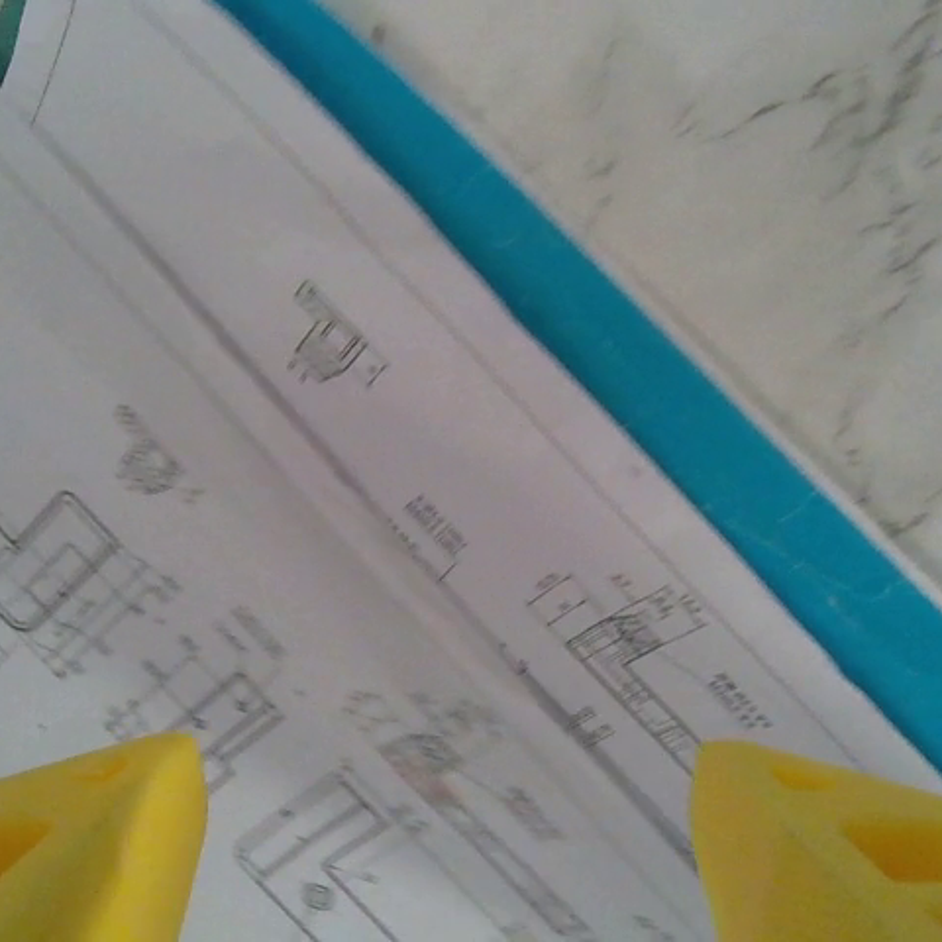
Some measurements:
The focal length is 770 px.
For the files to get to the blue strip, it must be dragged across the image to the right.
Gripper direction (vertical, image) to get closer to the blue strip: up.
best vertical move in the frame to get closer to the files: up
